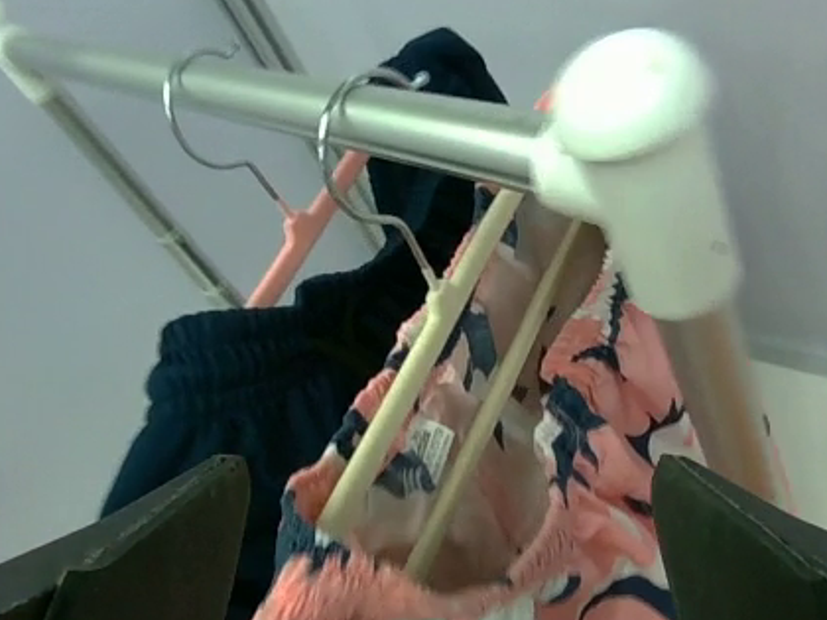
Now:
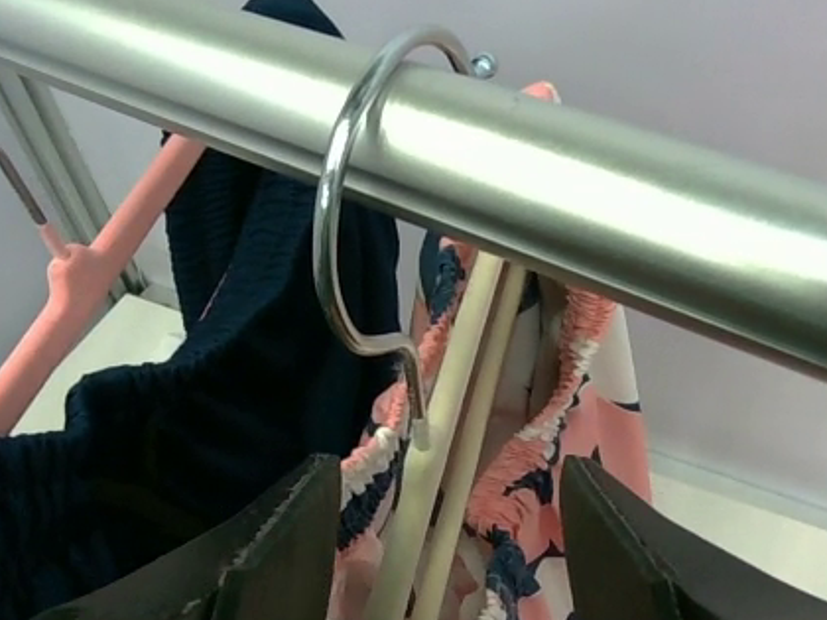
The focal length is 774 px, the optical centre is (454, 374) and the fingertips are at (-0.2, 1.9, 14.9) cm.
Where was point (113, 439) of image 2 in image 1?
[325, 317]
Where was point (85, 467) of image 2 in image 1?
[310, 331]
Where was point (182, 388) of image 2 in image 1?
[360, 286]
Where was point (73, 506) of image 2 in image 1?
[302, 352]
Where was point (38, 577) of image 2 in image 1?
[289, 392]
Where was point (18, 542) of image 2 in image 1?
[277, 364]
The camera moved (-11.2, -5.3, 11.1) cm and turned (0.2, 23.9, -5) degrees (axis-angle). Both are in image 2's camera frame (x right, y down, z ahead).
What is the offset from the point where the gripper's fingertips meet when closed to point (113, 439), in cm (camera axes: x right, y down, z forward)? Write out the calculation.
Same point in image 1: (325, 317)
Lens distortion: small
Corrected for the turn = (325, 317) rotated by (-0.2, -23.9, 5) degrees = (-48, 281)
Disparity in x = -48 - 113 = -161 px
Pixels from centre = -48 - 454 = -502 px
Depth = (focal length × move right - pixels from centre × move ahead) / disparity = (774 × (-11.2) - (-502) × 11.1) / (-161) = (-8668.8 - (-5572.2)) / (-161) = -3096.6 / (-161) = 19.2 cm
Right of the camera = (x - centre x) × depth / focal length = (113 - 454) × 19.2 / 774 = -8.5 cm
Down from the camera = (y - centre y) × depth / focal length = (439 - 374) × 19.2 / 774 = 1.6 cm
Offset = (right, down, depth) - fingertips = (-8.5, 1.6, 19.2) - (-0.2, 1.9, 14.9) = (-8.3, -0.3, 4.3) cm
Between the fingers? no
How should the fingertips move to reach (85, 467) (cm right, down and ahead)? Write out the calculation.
Same point in image 1: (310, 331)
Lens distortion: small
Corrected for the turn = (310, 331) rotated by (-0.2, -23.9, 5) degrees = (-71, 295)
Disparity in y = 295 - 467 = -172 px
Pixels from centre = 295 - 374 = -79 px
Depth = (focal length × move down - pixels from centre × move ahead) / disparity = (774 × (-5.3) - (-79) × 11.1) / (-172) = (-4102.2 - (-876.9)) / (-172) = -3225.3 / (-172) = 18.8 cm
Right of the camera = (x - centre x) × depth / focal length = (85 - 454) × 18.8 / 774 = -9.0 cm
Down from the camera = (y - centre y) × depth / focal length = (467 - 374) × 18.8 / 774 = 2.3 cm
Offset = (right, down, depth) - fingertips = (-9.0, 2.3, 18.8) - (-0.2, 1.9, 14.9) = (-8.8, 0.4, 3.9) cm
Between the fingers? no
